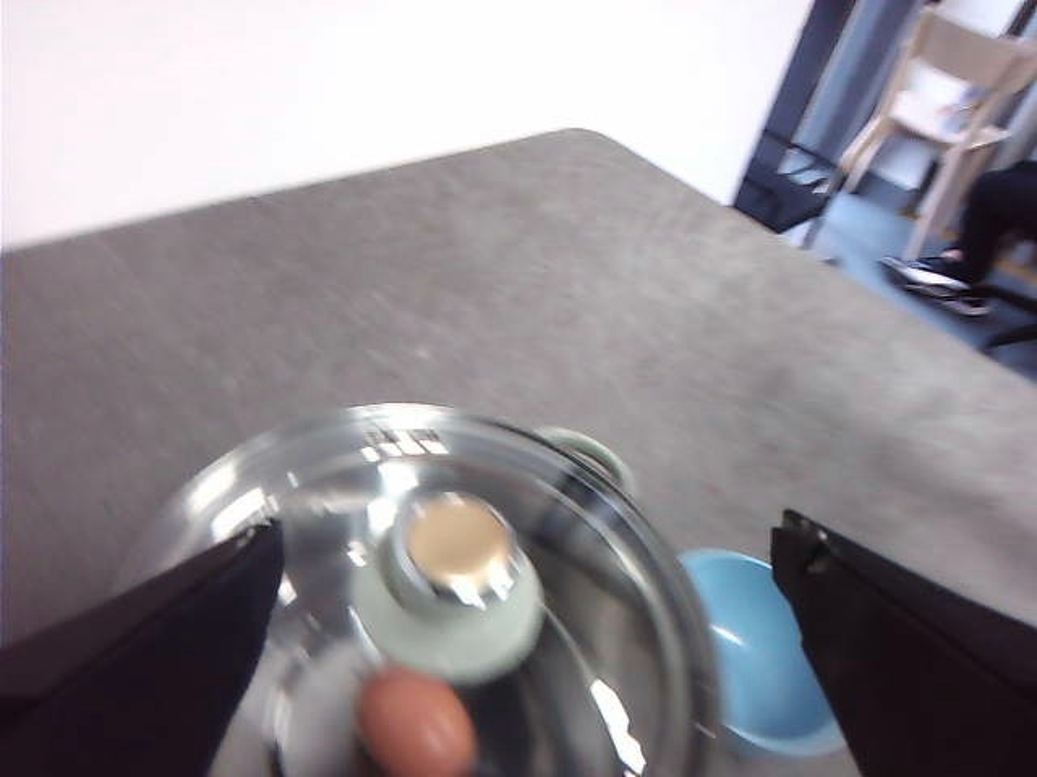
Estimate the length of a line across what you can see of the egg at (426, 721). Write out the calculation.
Physical size: about 5.0 cm
Edge pixels: (358, 721), (472, 721)
Size in pixels = 472 - 358 = 114 px
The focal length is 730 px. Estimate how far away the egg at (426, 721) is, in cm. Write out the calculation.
Distance from the camera = focal length * physical size / size in pixels = 730 * 5.0 / 114 = 32.0 cm
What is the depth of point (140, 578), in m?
0.295
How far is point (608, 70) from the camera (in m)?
1.067
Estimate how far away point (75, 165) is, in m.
0.617
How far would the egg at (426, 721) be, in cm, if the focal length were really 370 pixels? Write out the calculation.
Distance from the camera = focal length * physical size / size in pixels = 370 * 5.0 / 114 = 16.2 cm
